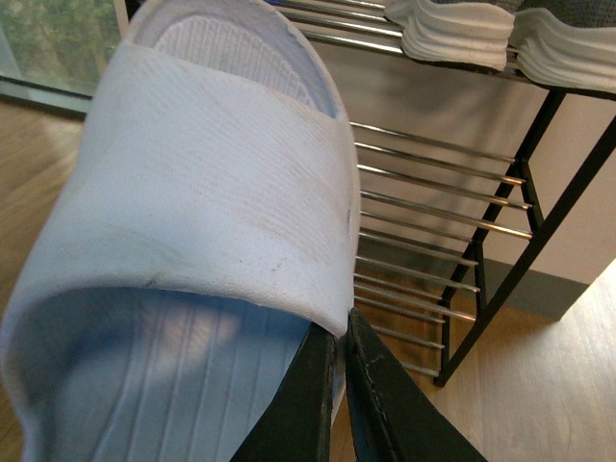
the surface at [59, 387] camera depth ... 0.100 meters.
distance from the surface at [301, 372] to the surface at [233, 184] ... 0.043 meters.
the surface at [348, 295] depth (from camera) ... 0.093 meters.
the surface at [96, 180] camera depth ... 0.083 meters.
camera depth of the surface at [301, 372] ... 0.073 meters.
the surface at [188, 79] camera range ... 0.100 meters.
